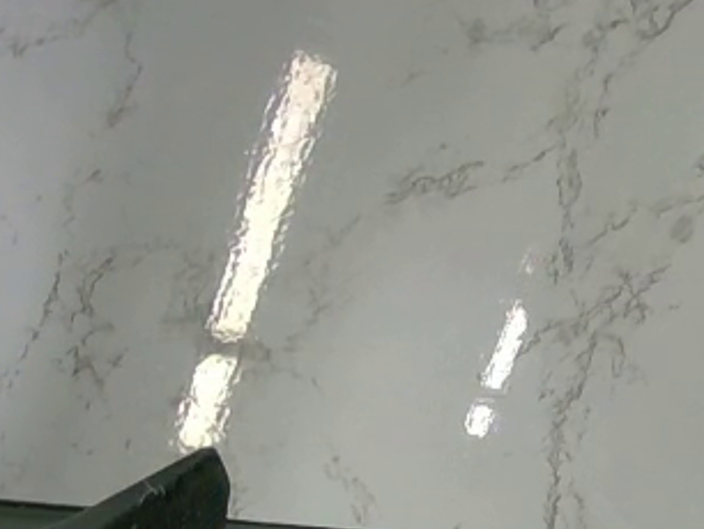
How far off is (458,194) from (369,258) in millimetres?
42

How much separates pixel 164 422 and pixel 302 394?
2.02 inches

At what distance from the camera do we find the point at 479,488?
39.8cm

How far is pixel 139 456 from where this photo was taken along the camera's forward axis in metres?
0.340

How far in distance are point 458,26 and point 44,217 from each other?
0.150 m

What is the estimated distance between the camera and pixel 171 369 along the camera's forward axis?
332mm

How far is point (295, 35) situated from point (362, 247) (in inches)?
3.08

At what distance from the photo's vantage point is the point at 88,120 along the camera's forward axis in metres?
0.295

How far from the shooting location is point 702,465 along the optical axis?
0.443m

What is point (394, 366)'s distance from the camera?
1.185ft

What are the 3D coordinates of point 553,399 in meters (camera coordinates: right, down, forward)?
(0.090, 0.060, 0.394)

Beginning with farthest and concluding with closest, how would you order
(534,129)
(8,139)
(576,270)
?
(576,270) → (534,129) → (8,139)

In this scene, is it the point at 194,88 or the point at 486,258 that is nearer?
the point at 194,88

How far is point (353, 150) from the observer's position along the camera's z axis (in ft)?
1.065

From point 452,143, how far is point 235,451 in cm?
14.3

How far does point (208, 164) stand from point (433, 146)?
0.262ft

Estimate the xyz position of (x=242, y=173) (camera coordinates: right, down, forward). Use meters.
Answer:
(-0.035, -0.030, 0.315)

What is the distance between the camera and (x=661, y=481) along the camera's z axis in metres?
0.438

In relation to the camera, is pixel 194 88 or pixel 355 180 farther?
pixel 355 180

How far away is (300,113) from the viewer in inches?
12.37

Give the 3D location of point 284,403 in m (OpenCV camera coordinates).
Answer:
(-0.025, 0.054, 0.351)

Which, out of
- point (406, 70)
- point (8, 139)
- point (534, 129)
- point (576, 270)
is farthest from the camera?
point (576, 270)

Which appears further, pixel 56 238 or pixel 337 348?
pixel 337 348
